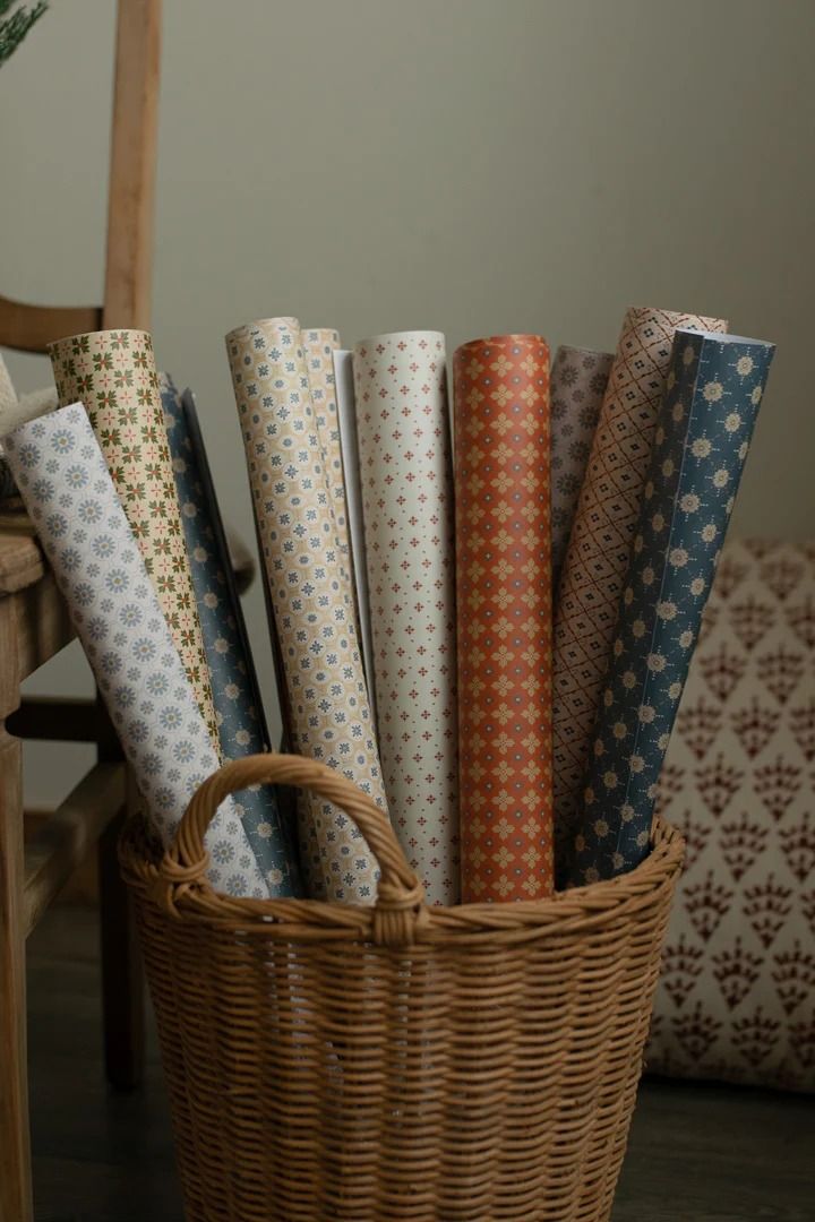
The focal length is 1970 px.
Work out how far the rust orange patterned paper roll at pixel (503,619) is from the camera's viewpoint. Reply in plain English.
Around 1.3 meters.
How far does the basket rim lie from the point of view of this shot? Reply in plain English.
Approximately 1.1 meters.
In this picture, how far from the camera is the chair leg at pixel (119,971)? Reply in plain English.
1.7 meters or so.
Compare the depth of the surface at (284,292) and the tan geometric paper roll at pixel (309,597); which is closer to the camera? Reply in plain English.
The tan geometric paper roll at pixel (309,597) is closer.
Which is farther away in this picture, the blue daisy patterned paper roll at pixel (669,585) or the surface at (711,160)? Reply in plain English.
The surface at (711,160), I'd say.
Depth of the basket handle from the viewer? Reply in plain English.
Somewhere near 1.1 meters.
